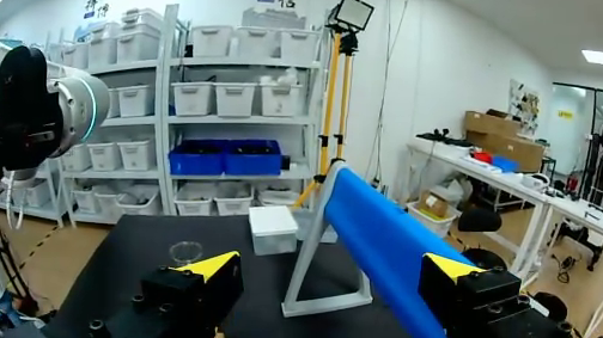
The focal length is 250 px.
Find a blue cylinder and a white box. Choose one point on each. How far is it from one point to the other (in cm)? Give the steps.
Blue cylinder: at (382, 260), depth ≈ 20.0 cm
White box: at (270, 229), depth ≈ 54.1 cm
Difference in the image plane ≈ 19.0 cm
Depth difference = 54.1 − 20.0 = 34.1 cm
Total distance = √(difference in the image plane² + depth difference²) = √(19.0² + 34.1²) = 39.0 cm
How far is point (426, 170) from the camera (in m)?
2.93
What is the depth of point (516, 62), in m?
3.16
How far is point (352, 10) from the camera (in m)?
1.43
